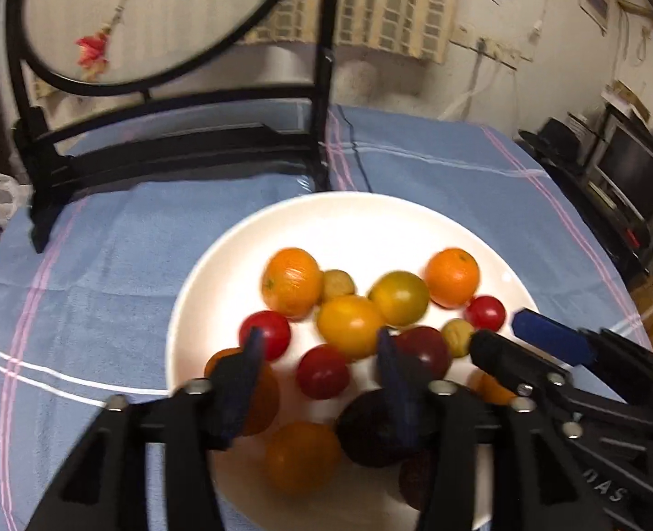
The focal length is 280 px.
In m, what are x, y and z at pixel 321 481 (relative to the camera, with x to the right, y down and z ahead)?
(-0.002, 0.097, 0.100)

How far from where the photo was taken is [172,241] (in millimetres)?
224

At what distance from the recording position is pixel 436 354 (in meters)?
0.136

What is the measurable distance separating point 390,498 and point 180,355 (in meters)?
0.140

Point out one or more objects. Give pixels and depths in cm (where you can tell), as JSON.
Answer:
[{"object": "white plate", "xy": [360, 228], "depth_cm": 23.2}, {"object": "red tomato", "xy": [323, 371], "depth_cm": 13.8}, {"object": "monitor", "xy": [634, 168]}]

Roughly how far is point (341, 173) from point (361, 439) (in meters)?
0.280

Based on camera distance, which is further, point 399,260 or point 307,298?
point 399,260

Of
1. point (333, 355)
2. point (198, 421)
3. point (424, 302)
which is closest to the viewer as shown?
point (198, 421)

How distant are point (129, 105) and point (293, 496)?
1.106 feet

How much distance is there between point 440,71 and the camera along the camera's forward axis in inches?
30.47

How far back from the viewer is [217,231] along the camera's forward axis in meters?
0.239

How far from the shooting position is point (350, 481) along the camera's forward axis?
0.119 metres

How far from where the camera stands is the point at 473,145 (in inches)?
16.96

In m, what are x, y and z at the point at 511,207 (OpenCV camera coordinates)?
(0.252, -0.078, 0.318)

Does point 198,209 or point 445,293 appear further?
point 198,209

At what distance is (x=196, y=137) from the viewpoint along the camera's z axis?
0.240 metres

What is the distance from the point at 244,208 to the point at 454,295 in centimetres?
20.2

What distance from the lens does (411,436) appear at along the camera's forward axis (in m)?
0.064
